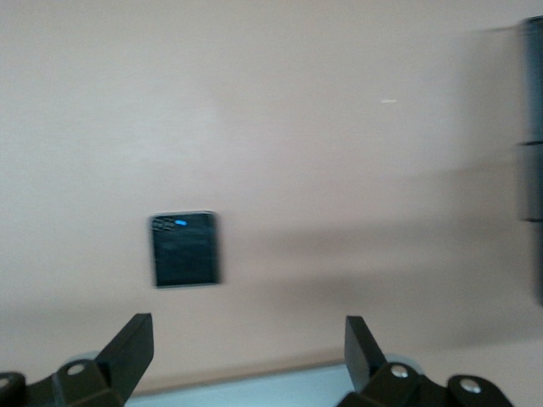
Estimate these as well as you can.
Where along the depth axis is the black phone located at 185,256, counting from the camera in cm? Leave out the unit.
=> 36.9
what's the side-to-side gap from the fingers to the black phone located at 185,256
Use cm.
=> left 8.7
